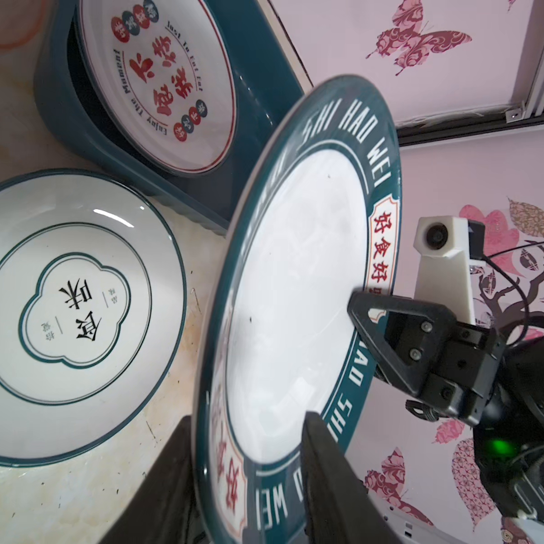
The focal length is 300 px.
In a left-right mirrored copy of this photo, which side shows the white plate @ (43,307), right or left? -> Right
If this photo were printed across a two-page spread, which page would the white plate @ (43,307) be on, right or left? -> Left
